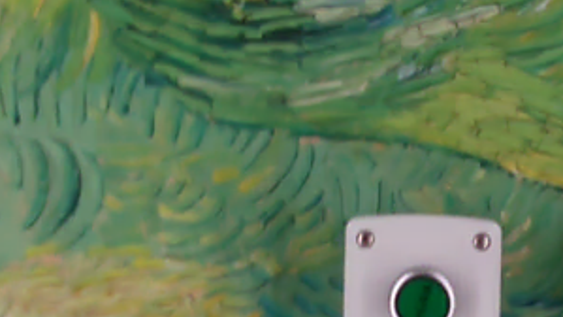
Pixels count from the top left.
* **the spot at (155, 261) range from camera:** 46.4 centimetres
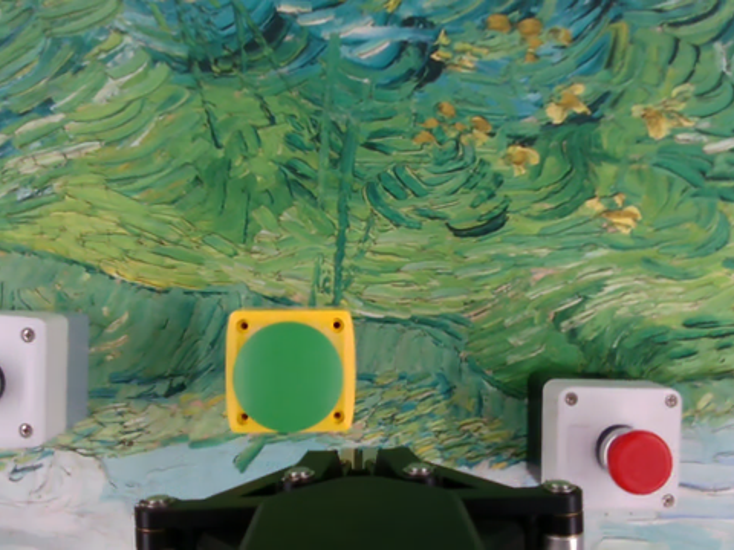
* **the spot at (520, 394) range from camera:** 46.8 centimetres
